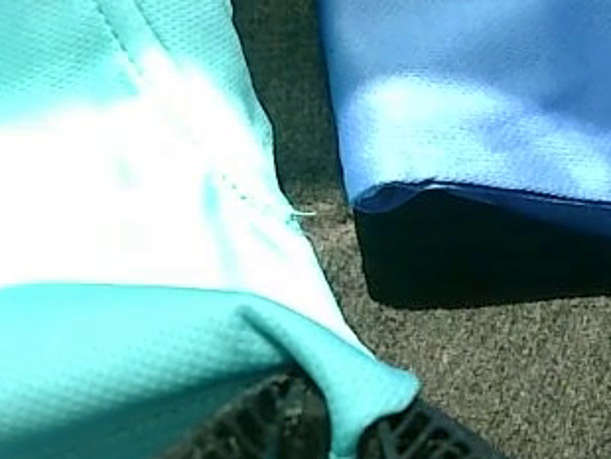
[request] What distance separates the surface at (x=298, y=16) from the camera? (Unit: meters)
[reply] about 0.234 m
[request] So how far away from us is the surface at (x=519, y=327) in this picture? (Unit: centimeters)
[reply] about 22.3 cm
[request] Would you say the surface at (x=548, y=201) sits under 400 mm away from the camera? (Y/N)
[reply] Y
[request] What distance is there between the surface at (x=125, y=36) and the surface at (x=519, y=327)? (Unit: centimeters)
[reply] about 11.7 cm
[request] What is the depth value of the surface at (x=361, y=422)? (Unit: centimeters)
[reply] about 12.6 cm
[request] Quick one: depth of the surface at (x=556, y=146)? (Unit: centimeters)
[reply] about 20.2 cm
